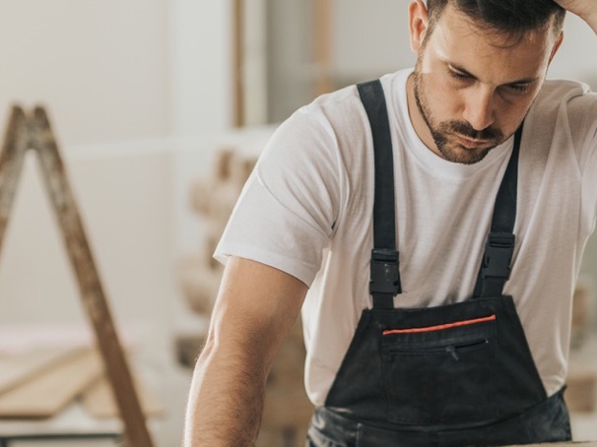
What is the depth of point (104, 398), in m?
3.621
